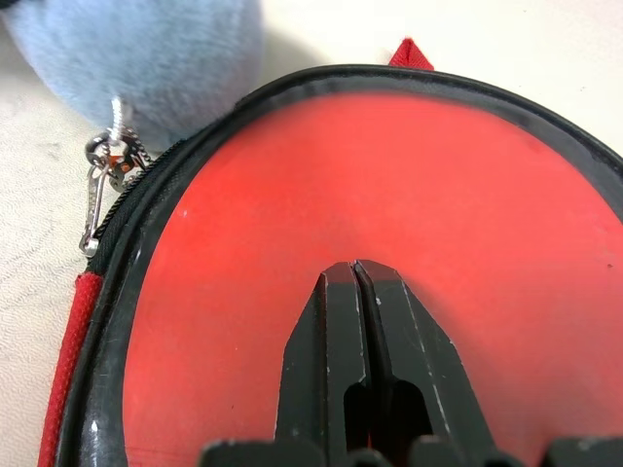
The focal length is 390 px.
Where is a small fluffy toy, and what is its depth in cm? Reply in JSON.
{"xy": [180, 58], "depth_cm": 10.0}
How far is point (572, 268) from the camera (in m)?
0.109
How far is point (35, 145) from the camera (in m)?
0.135
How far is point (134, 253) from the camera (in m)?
0.100
